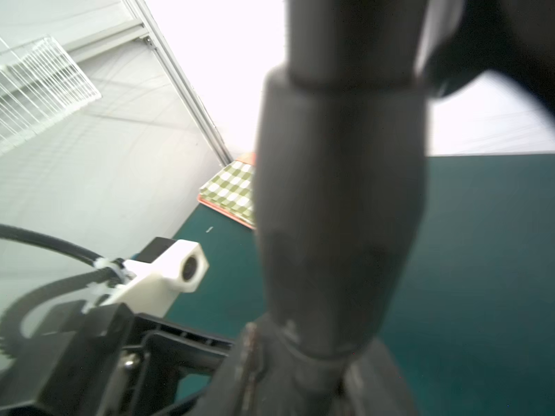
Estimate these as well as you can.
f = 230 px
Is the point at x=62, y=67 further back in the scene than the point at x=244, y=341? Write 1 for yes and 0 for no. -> 1
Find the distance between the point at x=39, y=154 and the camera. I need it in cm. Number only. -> 45.8
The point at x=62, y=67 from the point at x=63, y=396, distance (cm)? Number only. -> 52.5
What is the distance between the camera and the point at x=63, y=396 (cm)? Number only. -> 11.3
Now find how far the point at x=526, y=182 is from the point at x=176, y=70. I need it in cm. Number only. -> 79.8
